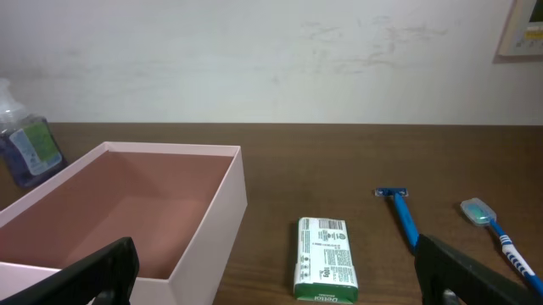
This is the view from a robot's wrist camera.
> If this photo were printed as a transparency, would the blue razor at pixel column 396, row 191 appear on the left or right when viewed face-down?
left
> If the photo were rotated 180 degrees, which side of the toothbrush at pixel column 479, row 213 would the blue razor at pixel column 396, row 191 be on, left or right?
right
